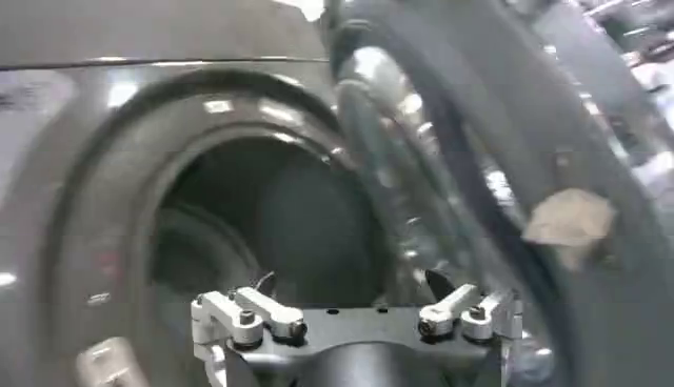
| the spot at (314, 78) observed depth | 64.0cm |
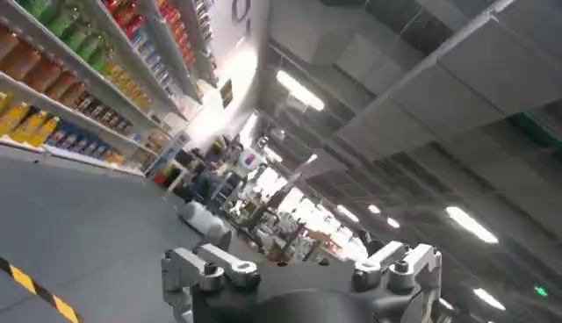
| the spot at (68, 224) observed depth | 147.9cm |
